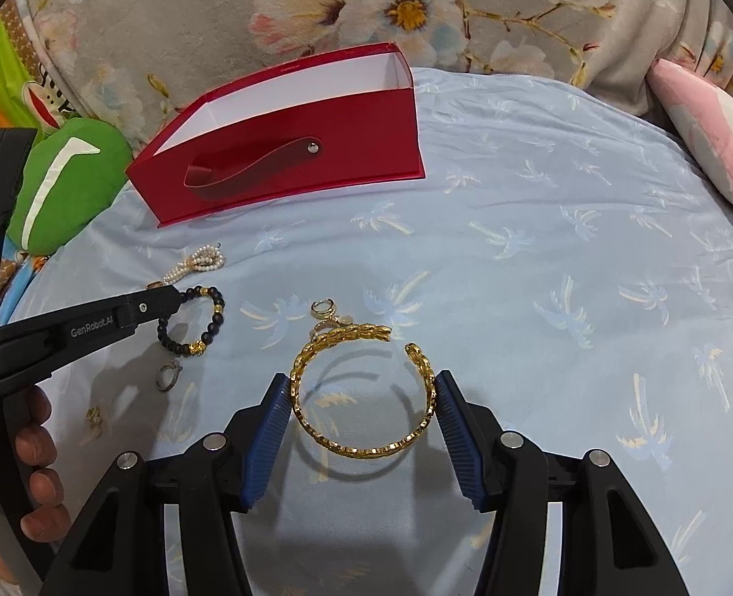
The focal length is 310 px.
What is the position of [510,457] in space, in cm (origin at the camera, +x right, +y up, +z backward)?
(3.4, -3.8, -6.3)

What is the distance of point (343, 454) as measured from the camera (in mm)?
107

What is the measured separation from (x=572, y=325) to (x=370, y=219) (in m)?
0.170

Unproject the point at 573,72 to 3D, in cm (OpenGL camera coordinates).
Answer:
(37.9, 41.4, -36.8)

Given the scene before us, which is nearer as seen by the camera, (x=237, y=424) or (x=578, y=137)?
(x=237, y=424)

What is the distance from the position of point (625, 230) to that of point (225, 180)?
35.6 cm

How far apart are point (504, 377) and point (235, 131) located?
0.936 ft

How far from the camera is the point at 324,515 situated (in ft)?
0.376

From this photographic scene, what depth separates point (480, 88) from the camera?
381 millimetres

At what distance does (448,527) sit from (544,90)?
564 mm

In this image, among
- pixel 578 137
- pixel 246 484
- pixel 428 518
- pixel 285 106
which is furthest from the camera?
pixel 285 106

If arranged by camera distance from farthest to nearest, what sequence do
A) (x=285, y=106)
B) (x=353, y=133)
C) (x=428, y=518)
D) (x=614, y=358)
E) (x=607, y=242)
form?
(x=285, y=106), (x=353, y=133), (x=607, y=242), (x=614, y=358), (x=428, y=518)

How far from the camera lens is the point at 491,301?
17.8 centimetres

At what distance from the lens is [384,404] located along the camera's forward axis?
0.484ft

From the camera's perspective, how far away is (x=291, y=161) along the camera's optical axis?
26.4 cm

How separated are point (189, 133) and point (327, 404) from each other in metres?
0.448

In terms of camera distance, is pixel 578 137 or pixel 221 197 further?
pixel 578 137

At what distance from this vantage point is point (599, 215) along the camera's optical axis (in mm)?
218

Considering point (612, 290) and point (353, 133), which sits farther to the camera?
point (353, 133)

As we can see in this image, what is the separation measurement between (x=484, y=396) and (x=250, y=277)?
179mm

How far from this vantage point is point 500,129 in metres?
0.347

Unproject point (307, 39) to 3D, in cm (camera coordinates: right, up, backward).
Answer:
(-9.7, 43.2, -38.7)

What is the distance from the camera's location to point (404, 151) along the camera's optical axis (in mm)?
265
